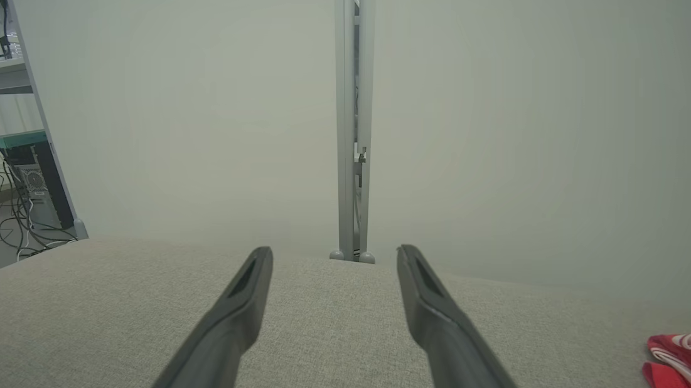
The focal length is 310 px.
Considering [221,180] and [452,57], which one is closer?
[452,57]

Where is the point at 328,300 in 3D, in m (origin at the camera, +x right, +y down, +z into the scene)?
(-0.020, 0.125, 0.359)

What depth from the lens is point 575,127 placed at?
1.858 ft

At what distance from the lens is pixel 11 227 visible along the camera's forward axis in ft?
4.007

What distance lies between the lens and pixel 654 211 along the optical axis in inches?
22.25

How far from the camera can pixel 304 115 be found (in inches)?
27.18

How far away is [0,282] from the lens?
399 millimetres

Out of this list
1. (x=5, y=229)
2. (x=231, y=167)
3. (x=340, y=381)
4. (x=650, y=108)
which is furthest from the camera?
(x=5, y=229)

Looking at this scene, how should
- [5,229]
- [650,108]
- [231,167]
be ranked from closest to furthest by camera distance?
[650,108]
[231,167]
[5,229]

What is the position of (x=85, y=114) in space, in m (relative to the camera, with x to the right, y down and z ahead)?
(-0.746, -0.230, 0.834)

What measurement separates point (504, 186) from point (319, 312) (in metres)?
0.475

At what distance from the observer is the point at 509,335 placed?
31.0 centimetres

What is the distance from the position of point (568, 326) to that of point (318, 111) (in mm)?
560

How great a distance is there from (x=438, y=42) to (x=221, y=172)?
0.581m

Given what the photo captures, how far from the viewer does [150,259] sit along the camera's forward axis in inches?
18.15

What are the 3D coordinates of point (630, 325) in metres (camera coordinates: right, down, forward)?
(0.310, 0.143, 0.334)

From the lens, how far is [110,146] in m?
0.850

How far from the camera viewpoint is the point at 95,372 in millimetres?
251

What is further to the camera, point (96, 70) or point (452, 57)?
point (96, 70)

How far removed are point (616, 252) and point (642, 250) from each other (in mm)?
42

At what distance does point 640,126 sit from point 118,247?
3.042ft

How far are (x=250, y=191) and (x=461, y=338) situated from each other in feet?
2.514
